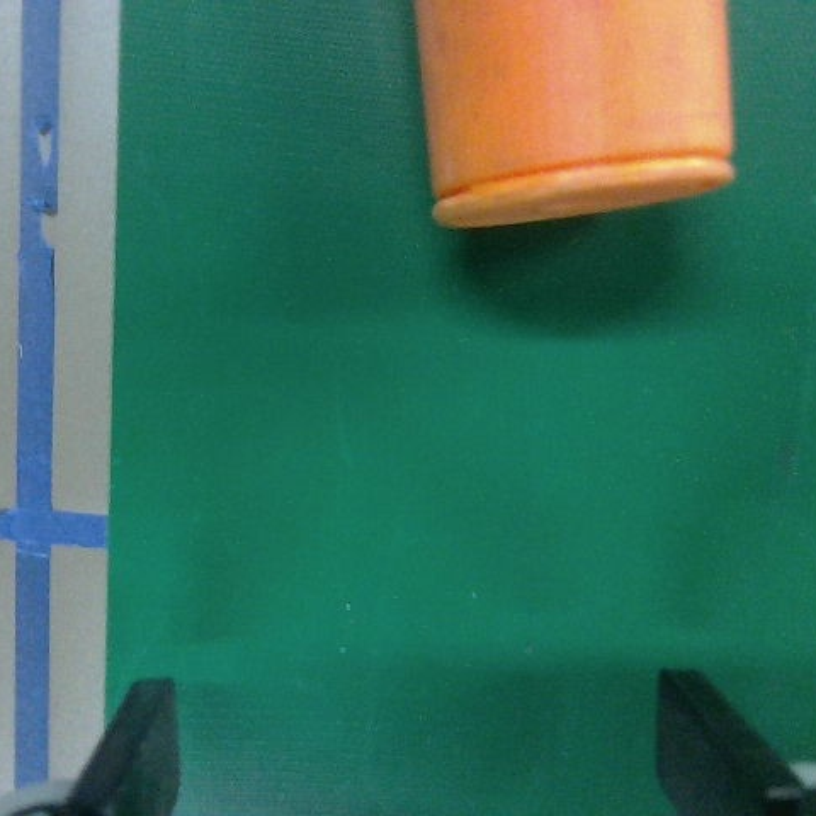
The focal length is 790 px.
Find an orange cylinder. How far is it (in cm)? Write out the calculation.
Pixel: (572, 106)
Edge pixels: (426, 114), (730, 98)
Apparent size = sqrt((730 - 426)^2 + (114 - 98)^2) = 304 px
True size: about 4.5 cm
Distance from the camera = focal length * true size / apparent size = 790 * 4.5 / 304 = 11.7 cm
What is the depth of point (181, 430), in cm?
14.8
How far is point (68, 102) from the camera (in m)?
0.207
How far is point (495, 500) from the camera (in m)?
0.151
